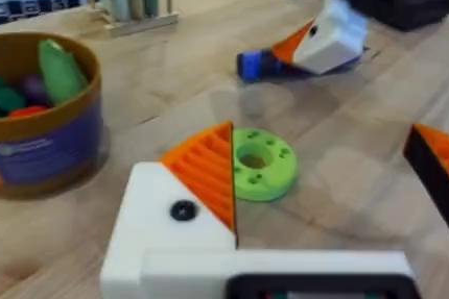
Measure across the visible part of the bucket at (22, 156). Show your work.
True size: about 15.3 cm
Edge pixels: (4, 34), (11, 195)
Size in the image = sqrt((11 - 4)^2 + (195 - 34)^2) = 161 px
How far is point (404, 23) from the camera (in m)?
0.731
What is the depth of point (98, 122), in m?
0.348
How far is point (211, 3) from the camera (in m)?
0.739
